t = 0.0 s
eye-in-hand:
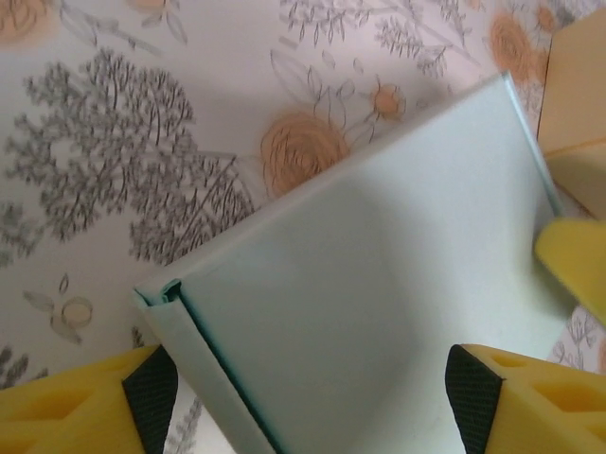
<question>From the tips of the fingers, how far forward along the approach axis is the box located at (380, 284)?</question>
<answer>roughly 0.017m</answer>
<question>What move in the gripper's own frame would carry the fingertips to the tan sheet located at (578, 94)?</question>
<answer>right by 0.159m, up by 0.048m and forward by 0.161m</answer>
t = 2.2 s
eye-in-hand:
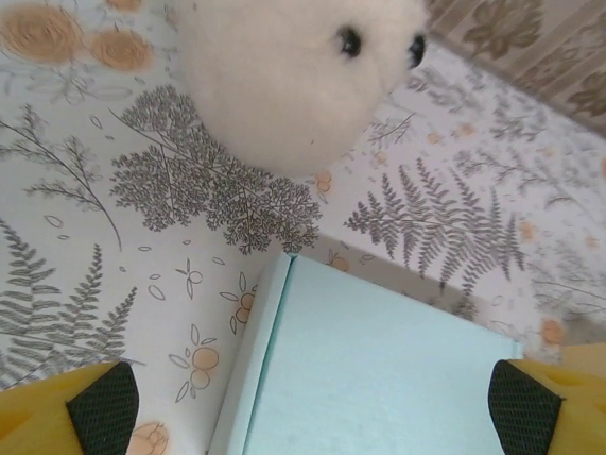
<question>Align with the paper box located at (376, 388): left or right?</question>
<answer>right</answer>
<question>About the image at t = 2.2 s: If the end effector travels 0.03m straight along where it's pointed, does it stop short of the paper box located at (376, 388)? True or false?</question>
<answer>true</answer>
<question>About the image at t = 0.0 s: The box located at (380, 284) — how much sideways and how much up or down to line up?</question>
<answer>right by 0.019m and up by 0.012m</answer>
